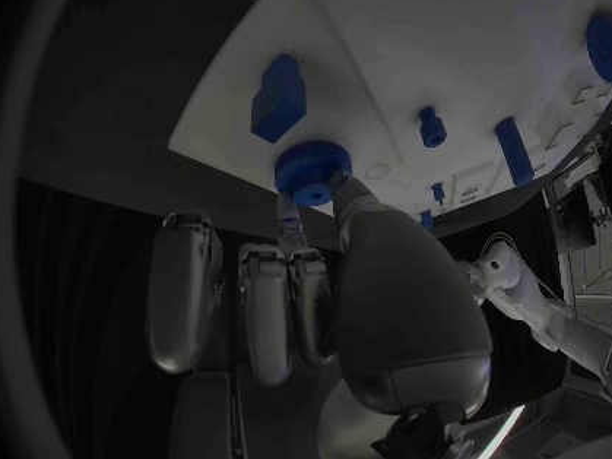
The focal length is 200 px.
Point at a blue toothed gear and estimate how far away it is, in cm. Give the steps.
Position in the image: (306, 168)
Endpoints: (292, 194), (331, 143)
Span in the image = √((331 - 292)² + (194 - 143)²) = 64 px
Real span ≈ 4.3 cm
Distance = focal length × real span / span in the image = 200 × 4.3 / 64 = 13.4 cm
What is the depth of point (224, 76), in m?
0.071
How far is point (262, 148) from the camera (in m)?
0.122
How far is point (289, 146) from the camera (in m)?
0.126
